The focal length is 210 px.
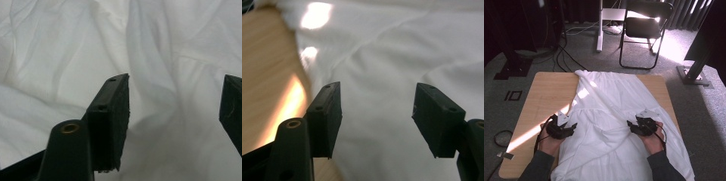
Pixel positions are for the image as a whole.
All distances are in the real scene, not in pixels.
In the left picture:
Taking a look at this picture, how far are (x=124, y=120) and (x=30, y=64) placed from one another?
0.562 feet

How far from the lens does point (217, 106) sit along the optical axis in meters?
0.189

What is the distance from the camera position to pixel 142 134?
18.0 centimetres

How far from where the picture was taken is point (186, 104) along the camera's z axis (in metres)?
0.194

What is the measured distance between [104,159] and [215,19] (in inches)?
9.29

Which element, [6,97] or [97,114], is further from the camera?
[6,97]

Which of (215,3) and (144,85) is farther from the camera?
(215,3)

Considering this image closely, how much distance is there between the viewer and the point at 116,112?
0.270ft

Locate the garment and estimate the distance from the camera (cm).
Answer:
(153,38), 23.0 cm

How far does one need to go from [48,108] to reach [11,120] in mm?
33

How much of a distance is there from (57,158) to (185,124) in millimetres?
144

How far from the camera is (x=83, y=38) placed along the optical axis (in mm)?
243

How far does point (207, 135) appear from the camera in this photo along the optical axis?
0.177m

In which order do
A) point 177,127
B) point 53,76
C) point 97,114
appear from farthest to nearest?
point 53,76 → point 177,127 → point 97,114

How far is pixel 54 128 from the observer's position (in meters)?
0.074

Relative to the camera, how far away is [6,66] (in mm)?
236

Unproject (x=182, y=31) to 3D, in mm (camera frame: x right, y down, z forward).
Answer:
(72, -68, 237)

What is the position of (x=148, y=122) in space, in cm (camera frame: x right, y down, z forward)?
(2.4, 2.8, 18.4)
